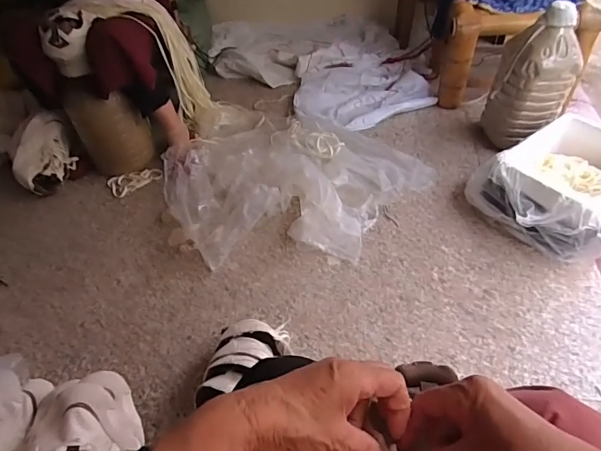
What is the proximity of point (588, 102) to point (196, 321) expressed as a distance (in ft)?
5.198

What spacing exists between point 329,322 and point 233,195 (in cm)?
44.5

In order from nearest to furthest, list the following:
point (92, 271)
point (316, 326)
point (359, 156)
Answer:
point (316, 326) < point (92, 271) < point (359, 156)

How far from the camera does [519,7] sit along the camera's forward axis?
143.5cm

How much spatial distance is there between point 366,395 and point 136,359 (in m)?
0.713

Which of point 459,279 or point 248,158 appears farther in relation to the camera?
point 248,158

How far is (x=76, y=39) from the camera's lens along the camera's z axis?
1.034 meters

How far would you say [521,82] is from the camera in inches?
46.40

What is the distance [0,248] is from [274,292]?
2.449 feet

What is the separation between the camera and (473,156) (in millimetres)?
1318

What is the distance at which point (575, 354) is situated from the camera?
86.2 cm

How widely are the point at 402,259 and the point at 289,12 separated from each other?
1.998 meters

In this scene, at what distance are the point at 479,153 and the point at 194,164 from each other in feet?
2.899

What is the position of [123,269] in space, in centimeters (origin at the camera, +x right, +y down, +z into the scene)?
(-44.1, 11.1, 104.7)

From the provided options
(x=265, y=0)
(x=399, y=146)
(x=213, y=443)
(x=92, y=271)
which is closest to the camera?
(x=213, y=443)

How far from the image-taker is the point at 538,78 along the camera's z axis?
45.68 inches

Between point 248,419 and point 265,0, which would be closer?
point 248,419

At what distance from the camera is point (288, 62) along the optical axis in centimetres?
173.4

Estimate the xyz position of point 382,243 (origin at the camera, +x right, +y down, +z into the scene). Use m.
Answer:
(0.213, 0.045, 1.086)

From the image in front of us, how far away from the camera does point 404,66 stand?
5.550 ft

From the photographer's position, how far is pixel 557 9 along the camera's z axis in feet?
3.638

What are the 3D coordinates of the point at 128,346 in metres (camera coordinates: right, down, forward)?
(-0.369, 0.260, 0.902)

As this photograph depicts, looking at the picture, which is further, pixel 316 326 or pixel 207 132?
pixel 207 132
